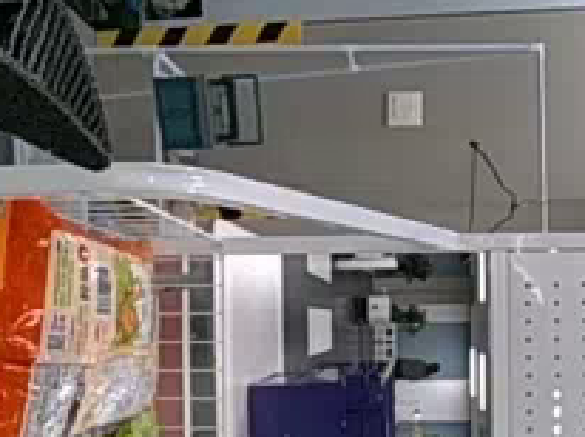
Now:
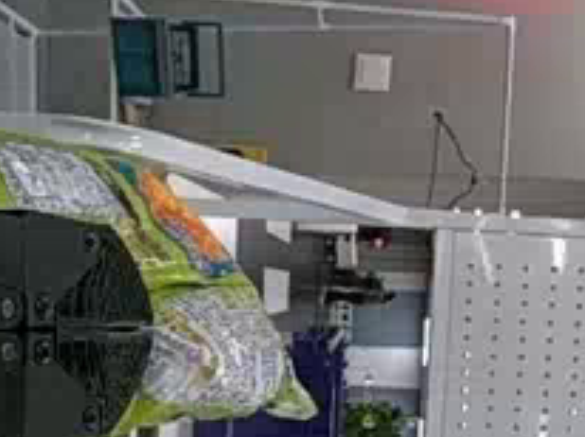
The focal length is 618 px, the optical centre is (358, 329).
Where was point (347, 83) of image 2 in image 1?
[381, 121]
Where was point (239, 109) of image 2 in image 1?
[279, 154]
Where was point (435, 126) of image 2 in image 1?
[472, 155]
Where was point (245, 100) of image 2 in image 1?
[283, 145]
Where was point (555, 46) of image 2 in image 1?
out of view
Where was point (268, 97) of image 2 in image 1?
[305, 141]
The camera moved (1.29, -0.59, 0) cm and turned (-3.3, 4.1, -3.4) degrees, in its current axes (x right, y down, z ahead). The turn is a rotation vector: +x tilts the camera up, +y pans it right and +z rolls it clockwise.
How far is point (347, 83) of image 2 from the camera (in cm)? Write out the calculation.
Same point in image 1: (381, 121)
Lens distortion: small
With the camera's turn undone = (381, 121) rotated by (3.3, -4.1, 3.4) degrees = (350, 81)
Parallax in x = 350 - 347 = 3 px, too small to triangulate
Depth ≈ 216.9 cm
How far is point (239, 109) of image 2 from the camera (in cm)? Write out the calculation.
Same point in image 1: (279, 154)
Lens distortion: small
With the camera's turn undone = (279, 154) rotated by (3.3, -4.1, 3.4) degrees = (244, 107)
Parallax in x = 244 - 239 = 5 px, too small to triangulate
Depth ≈ 219.7 cm
